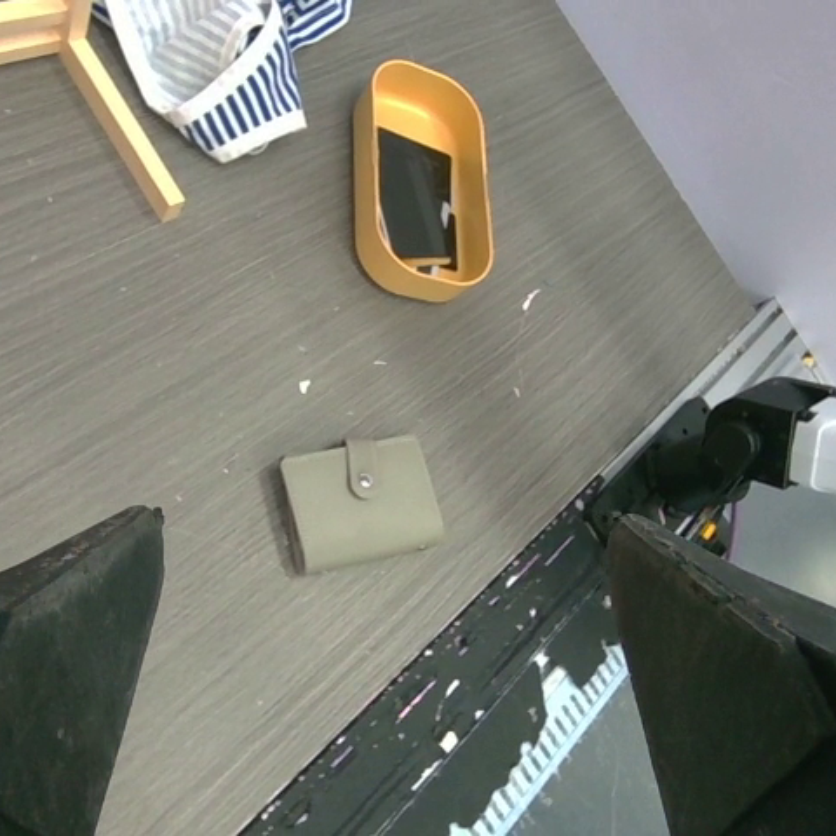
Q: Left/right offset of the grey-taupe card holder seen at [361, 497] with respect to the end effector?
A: Maybe 19mm to the left.
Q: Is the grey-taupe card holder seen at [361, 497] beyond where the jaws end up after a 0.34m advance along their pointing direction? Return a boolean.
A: false
